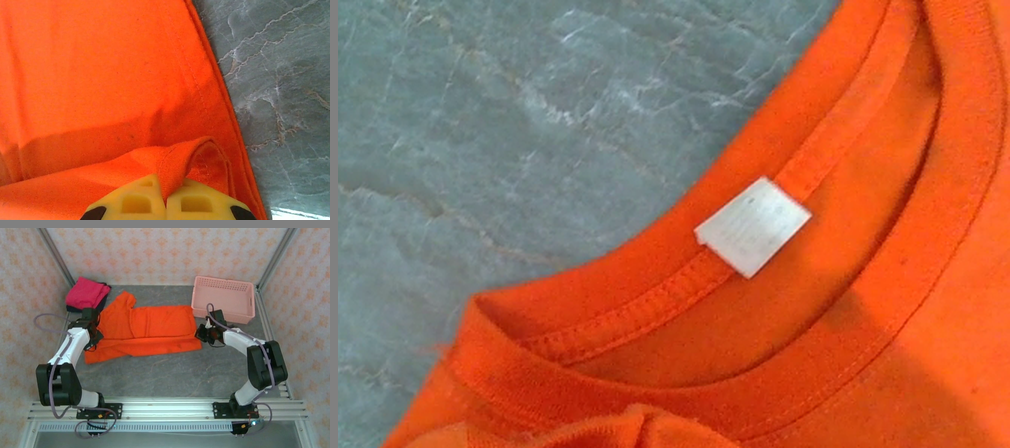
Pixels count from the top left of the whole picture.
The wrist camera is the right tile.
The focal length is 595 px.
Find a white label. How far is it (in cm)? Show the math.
Location: (751, 224)
Edges: (720, 256), (784, 192)
Apparent span = √((784 − 720)² + (256 − 192)²) = 91 px
Physical span ≈ 2.7 cm
Depth = focal length × physical span ÷ apparent span = 595 × 2.7 ÷ 91 = 17.7 cm
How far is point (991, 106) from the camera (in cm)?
17.6
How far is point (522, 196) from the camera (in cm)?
19.2
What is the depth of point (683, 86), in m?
0.188
